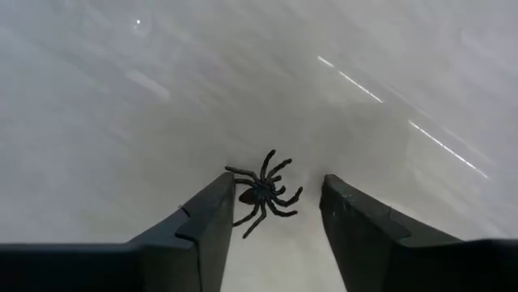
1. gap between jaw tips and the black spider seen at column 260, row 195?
0.011m
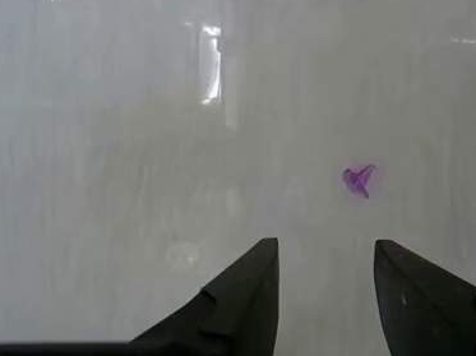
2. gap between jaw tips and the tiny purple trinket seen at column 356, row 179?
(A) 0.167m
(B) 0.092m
(A) 0.167m
